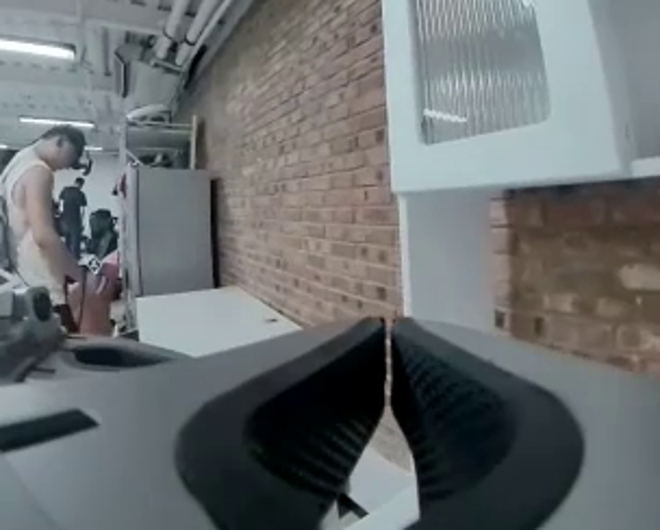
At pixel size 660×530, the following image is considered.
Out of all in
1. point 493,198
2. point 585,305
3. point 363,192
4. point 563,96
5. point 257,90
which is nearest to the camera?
point 563,96

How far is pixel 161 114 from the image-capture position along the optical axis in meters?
2.500

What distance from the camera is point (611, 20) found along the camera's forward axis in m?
0.259

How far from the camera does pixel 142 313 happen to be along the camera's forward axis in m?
1.670

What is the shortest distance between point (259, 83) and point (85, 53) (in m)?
2.950

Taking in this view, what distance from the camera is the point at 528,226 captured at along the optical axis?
23.21 inches

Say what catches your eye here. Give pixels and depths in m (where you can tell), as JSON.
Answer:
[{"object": "brick wall", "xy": [302, 109], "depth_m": 1.249}, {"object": "person", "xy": [33, 205]}, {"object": "cabinet door", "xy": [478, 20], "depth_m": 0.287}]

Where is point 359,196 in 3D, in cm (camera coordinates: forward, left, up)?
(103.0, -9.1, 21.4)

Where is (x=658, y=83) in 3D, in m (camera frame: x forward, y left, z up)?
(0.278, -0.473, 0.225)

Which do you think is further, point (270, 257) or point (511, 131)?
point (270, 257)

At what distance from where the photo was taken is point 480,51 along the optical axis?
0.975 ft

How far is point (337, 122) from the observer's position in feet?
3.492

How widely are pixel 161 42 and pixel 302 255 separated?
2266 millimetres

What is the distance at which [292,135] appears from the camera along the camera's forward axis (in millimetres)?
1347

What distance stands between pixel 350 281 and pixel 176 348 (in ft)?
2.366

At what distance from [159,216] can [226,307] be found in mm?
879

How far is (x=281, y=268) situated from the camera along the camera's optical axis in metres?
1.590

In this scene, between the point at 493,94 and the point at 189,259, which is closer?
the point at 493,94
